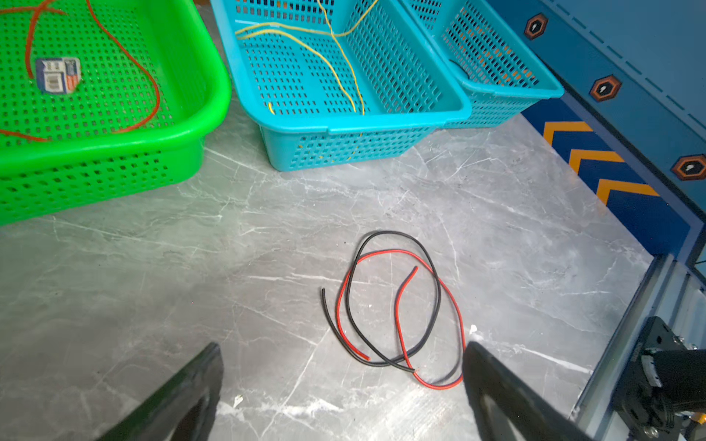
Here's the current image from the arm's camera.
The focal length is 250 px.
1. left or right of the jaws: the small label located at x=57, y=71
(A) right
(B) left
B
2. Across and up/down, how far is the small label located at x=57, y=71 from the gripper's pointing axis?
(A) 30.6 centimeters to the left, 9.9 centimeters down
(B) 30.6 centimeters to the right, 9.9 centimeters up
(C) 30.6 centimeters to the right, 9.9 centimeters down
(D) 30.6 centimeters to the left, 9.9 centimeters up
D
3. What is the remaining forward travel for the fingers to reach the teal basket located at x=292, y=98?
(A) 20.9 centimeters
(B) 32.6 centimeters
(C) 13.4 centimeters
B
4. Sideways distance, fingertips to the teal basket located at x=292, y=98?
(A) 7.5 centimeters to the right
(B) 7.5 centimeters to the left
B
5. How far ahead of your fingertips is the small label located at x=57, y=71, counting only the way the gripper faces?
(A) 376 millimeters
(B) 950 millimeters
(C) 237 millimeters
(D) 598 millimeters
C
